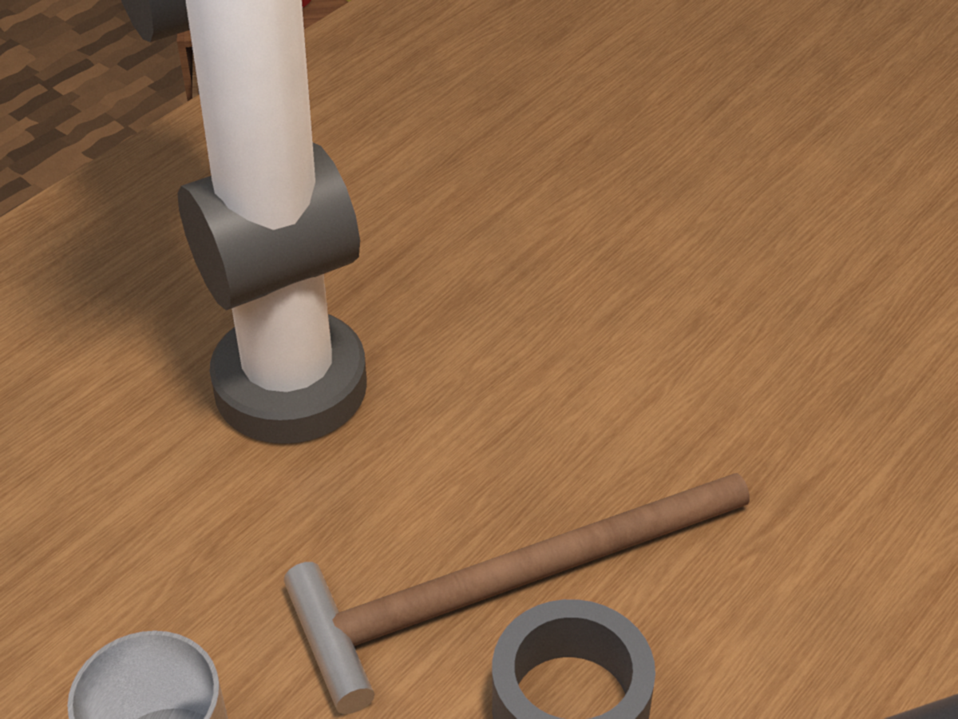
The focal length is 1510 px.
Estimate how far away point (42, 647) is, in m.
1.03
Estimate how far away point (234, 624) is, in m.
1.04
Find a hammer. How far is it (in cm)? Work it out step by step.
Location: (480, 581)
Endpoints: (310, 645), (685, 490)
Apparent size = √((685 - 310)² + (645 - 490)²) = 406 px
Physical size ≈ 29.2 cm
Depth = focal length · physical size / apparent size = 1510 · 29.2 / 406 = 108.6 cm
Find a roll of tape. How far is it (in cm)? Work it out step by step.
Location: (575, 640)
Endpoints: (492, 659), (653, 659)
Apparent size = 653 - 492 = 161 px
Physical size ≈ 10.3 cm
Depth = focal length · physical size / apparent size = 1510 · 10.3 / 161 = 96.6 cm
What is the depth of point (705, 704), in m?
1.00
